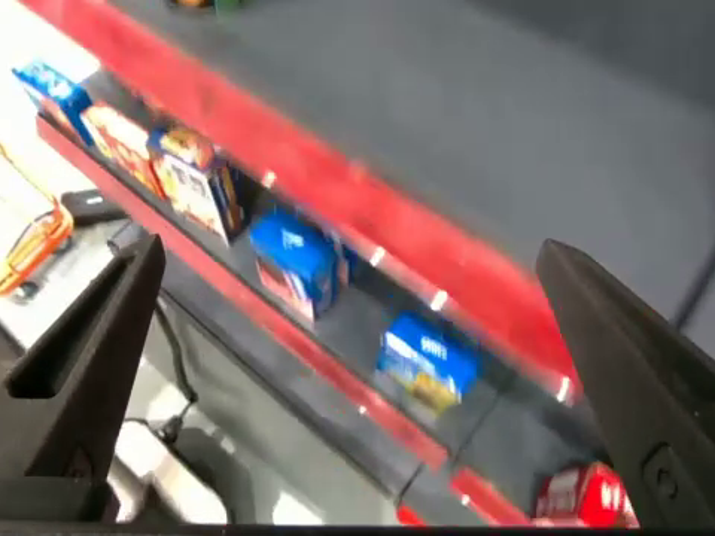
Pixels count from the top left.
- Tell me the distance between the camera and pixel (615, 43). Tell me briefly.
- Depth: 31.2cm.
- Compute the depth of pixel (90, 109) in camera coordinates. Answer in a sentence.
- Pixel (90, 109) sits about 68.5cm away.
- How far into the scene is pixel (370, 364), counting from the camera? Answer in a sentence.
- Pixel (370, 364) sits about 61.5cm away.
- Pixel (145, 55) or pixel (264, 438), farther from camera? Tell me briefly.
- Looks like pixel (264, 438).
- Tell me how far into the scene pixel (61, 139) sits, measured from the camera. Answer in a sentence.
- I'd say 77.2cm.
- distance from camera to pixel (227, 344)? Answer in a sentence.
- It's about 124.4cm away.
